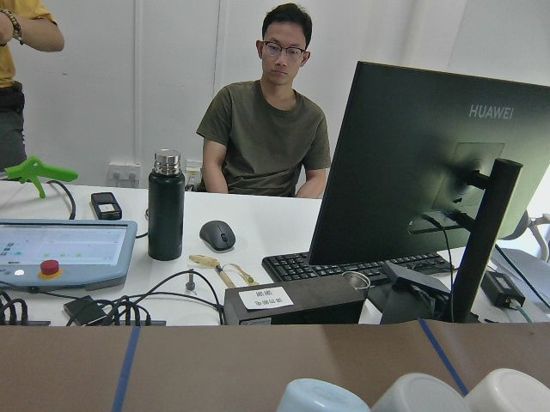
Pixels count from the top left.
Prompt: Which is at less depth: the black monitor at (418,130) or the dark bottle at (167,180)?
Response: The black monitor.

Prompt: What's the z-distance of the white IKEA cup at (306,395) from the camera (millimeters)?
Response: 247 mm.

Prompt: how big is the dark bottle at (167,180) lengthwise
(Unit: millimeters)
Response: 232 mm.

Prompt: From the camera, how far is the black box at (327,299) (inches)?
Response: 26.5 in.

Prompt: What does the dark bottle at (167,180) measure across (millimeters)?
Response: 66 mm.

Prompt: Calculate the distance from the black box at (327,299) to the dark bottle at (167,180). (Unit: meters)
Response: 0.375 m.

